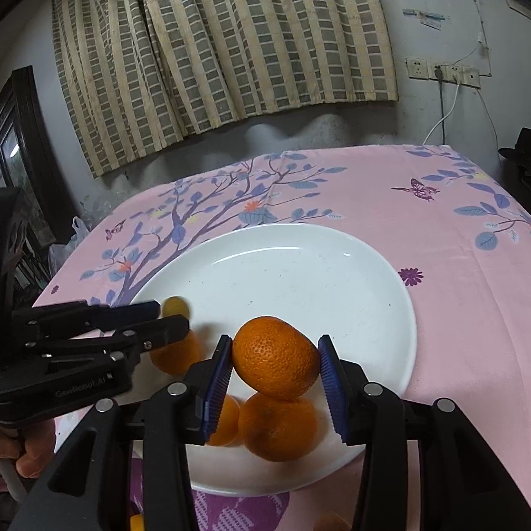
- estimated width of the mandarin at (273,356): 4.1 centimetres.
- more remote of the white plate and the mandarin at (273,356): The white plate.
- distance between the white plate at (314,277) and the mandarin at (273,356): 14.7 centimetres.
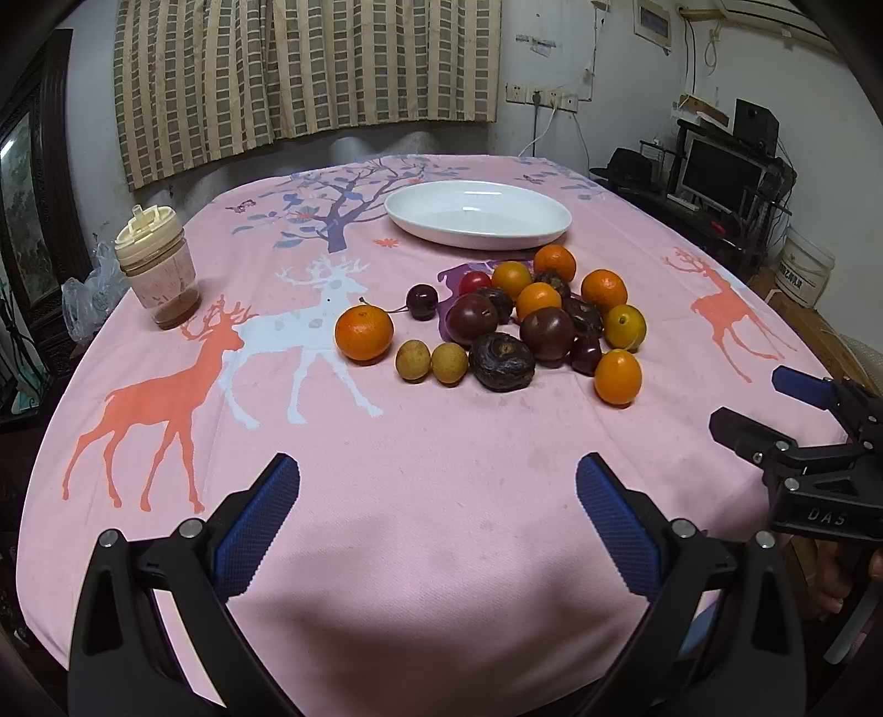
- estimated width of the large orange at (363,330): 4.3 centimetres.
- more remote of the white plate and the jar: The white plate.
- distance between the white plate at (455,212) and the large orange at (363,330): 32.2 centimetres.
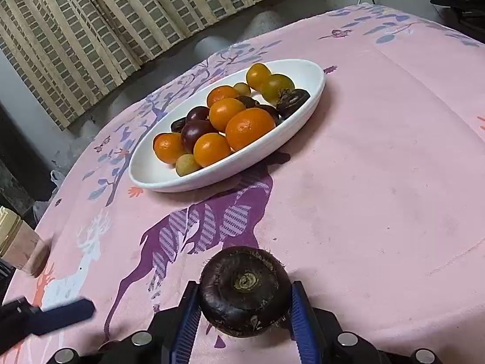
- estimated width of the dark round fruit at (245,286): 4.1 centimetres.
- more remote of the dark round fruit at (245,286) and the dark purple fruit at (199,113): The dark purple fruit.
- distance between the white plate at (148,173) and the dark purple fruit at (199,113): 9.3 centimetres.
